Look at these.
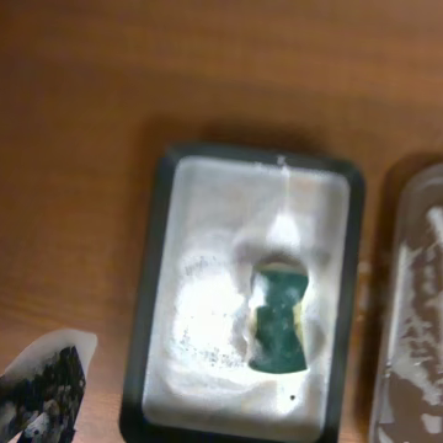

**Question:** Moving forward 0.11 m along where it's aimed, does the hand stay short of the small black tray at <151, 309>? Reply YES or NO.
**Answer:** YES.

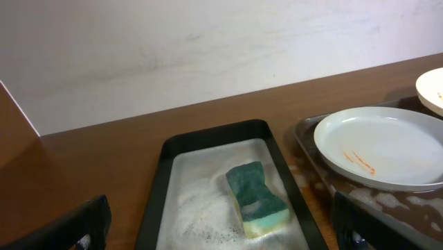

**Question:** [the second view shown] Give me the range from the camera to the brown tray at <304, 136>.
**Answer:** ~0.401 m.

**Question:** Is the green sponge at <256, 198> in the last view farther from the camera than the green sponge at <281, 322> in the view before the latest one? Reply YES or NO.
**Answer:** NO.

